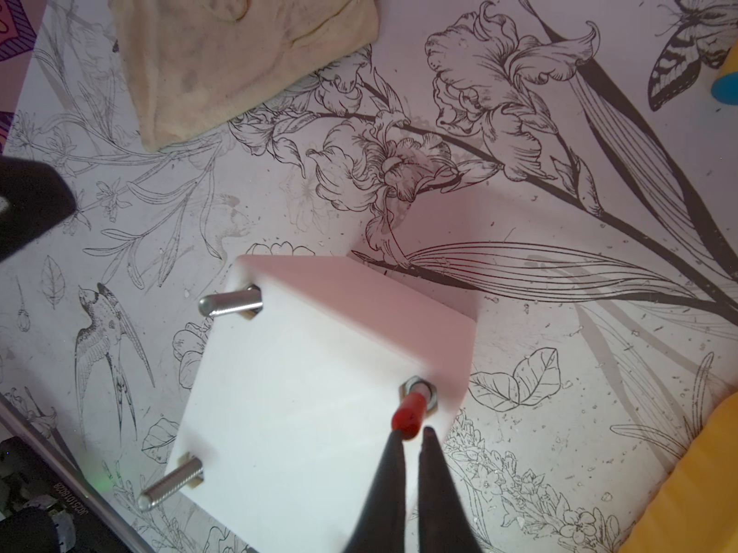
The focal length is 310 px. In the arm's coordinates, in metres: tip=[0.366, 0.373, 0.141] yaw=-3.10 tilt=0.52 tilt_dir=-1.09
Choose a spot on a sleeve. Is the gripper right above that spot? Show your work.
Sleeve: pixel (410, 414)
Spot straight below the gripper: (424, 421)
Error right in the image: about -0.002 m
Error up in the image: about 0.008 m
Image right, in the arm's axes = (cos(yaw), sin(yaw)) = (cos(-3.10), sin(-3.10)) = (-0.999, -0.042)
Image up, in the arm's axes = (-sin(yaw), cos(yaw)) = (0.042, -0.999)
Move = error right * image right + error up * image up = -0.002 * (-0.999, -0.042) + 0.008 * (0.042, -0.999) = (0.002, -0.008) m
Target = tip + move = (0.366, 0.373) + (0.002, -0.008) = (0.368, 0.365) m
Length of the move = sqrt(0.002^2 + (-0.008)^2) = 0.008 m
Lined up (within 0.02 m)? 0.008 < 0.02, so yes
